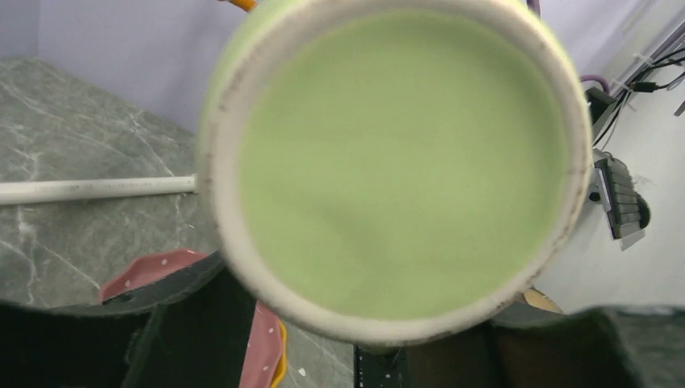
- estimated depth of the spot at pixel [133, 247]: 0.445 meters
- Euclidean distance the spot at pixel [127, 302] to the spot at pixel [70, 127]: 0.639 meters
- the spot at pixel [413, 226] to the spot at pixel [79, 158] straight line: 0.611 meters
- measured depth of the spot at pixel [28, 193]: 0.402 meters
